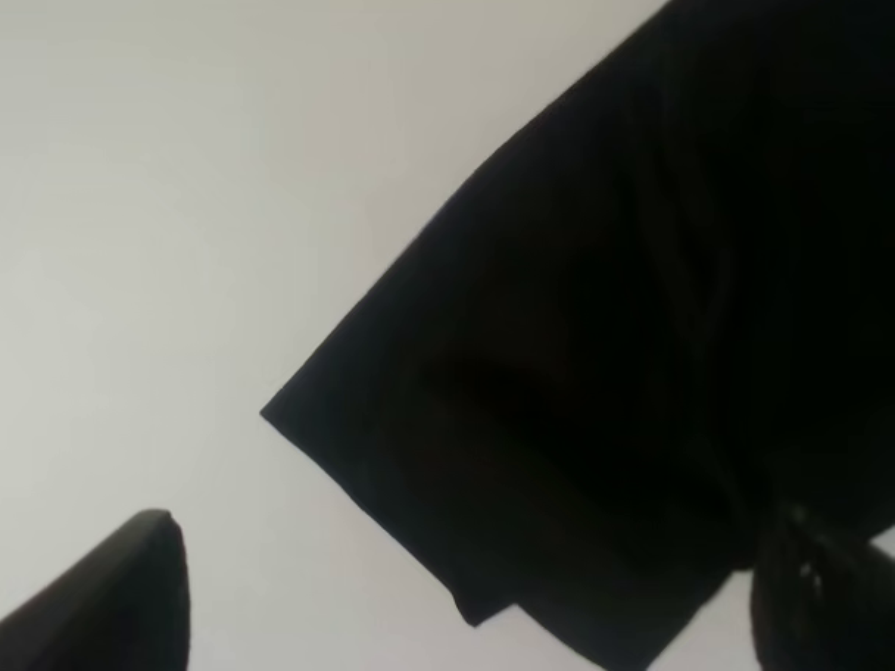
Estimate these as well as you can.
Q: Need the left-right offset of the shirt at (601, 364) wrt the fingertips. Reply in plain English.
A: About 46 mm to the right.
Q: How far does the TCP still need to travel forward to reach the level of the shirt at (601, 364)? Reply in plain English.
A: 127 mm.
